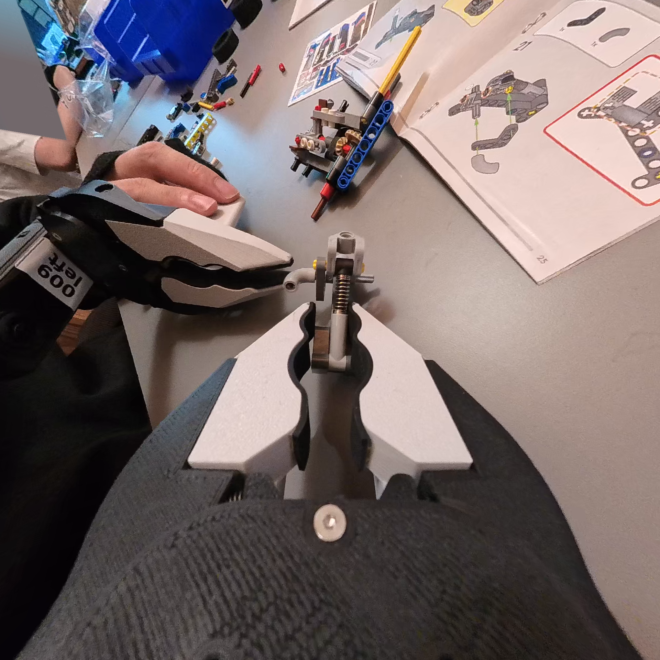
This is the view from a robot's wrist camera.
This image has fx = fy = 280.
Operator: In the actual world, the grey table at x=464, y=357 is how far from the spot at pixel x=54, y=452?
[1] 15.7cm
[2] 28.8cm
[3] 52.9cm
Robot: [2] 28.8cm
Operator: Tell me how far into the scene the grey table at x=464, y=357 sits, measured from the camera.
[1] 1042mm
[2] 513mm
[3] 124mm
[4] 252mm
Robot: [3] 124mm
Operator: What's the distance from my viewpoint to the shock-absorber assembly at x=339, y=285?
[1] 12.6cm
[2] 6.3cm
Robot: [1] 12.6cm
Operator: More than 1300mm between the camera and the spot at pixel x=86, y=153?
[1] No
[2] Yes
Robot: [1] No
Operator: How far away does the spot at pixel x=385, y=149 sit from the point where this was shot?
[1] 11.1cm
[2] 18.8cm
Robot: [2] 18.8cm
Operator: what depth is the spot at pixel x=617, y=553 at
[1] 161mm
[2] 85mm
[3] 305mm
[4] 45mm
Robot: [2] 85mm
